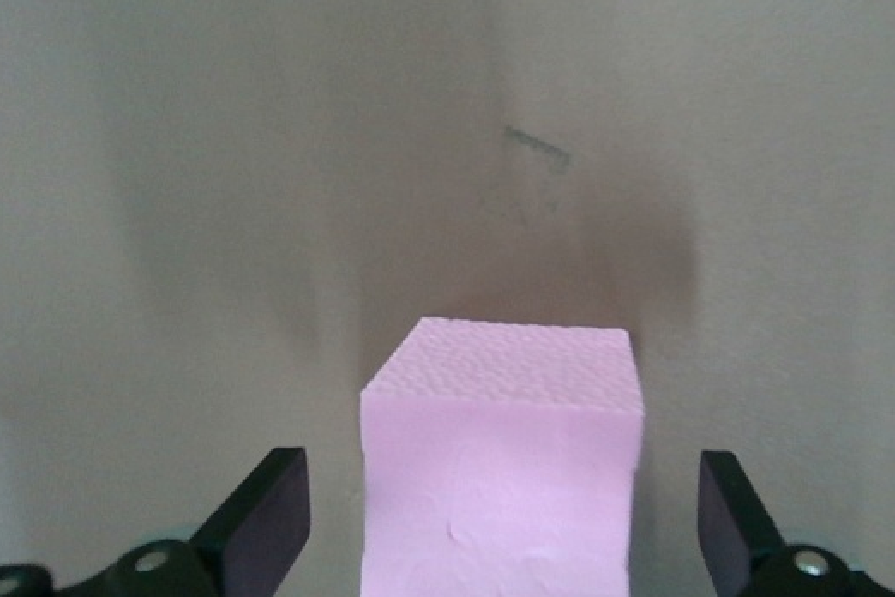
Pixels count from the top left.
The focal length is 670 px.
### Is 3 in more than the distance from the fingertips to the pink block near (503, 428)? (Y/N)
Y

